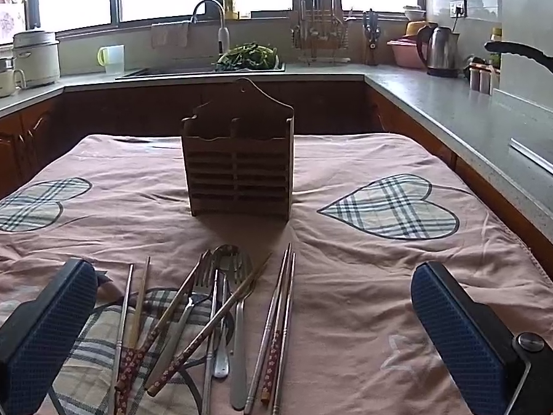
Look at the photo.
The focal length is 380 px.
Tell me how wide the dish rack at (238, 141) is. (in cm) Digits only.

14.9

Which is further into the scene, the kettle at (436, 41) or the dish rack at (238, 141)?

kettle

